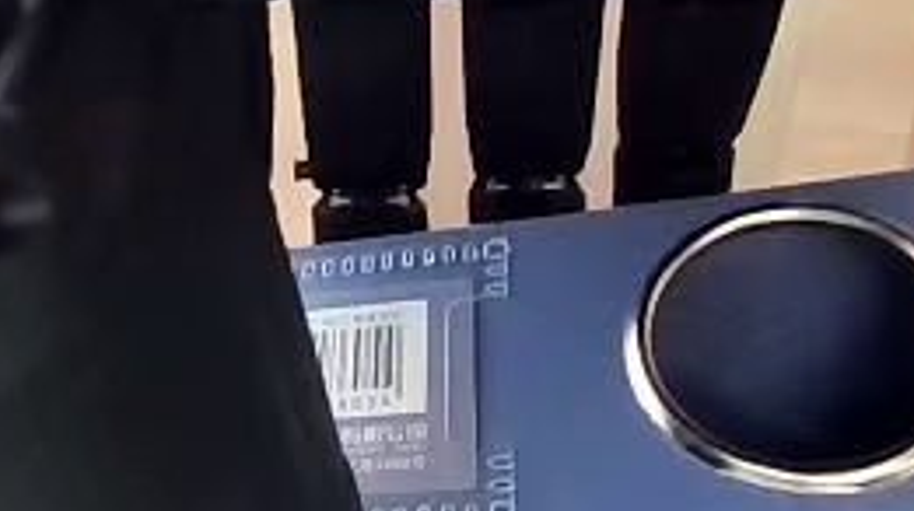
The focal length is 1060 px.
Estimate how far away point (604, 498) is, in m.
0.089
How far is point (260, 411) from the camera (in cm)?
6.3
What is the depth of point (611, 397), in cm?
9.3
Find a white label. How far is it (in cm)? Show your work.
Position in the image: (369, 348)
Edge pixels: (367, 307), (374, 416)
Size in pixels = sqrt((374 - 367)**2 + (416 - 307)**2) = 109 px
Real size ~ 1.1 cm
Distance from the camera = focal length * real size / size in pixels = 1060 * 1.1 / 109 = 10.7 cm
